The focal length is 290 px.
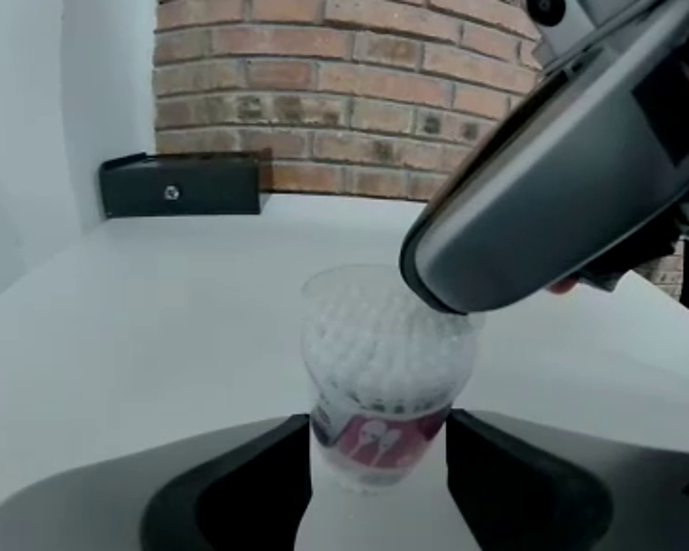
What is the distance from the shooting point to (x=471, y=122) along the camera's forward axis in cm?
46.4

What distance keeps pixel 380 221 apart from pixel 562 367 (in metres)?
0.30

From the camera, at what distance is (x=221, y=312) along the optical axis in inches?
8.00

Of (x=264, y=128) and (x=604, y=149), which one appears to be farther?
(x=264, y=128)

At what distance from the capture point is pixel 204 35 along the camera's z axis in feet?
1.24

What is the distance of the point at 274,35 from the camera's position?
0.39 m

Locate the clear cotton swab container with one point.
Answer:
(374,361)

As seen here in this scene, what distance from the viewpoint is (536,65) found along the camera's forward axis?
0.41 meters

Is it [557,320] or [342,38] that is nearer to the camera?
[557,320]

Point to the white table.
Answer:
[29, 361]

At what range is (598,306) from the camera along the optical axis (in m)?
0.23

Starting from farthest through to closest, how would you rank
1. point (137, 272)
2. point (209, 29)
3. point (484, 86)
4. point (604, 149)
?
1. point (484, 86)
2. point (209, 29)
3. point (137, 272)
4. point (604, 149)

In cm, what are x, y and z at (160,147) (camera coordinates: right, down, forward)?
(-34.0, -23.2, 45.9)

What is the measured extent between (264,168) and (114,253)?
0.783 ft

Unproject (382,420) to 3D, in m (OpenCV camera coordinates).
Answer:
(0.010, 0.040, 0.073)

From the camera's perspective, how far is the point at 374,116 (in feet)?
1.50

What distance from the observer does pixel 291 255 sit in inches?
11.48

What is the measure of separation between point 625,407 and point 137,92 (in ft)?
2.35

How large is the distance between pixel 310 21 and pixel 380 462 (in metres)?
0.56
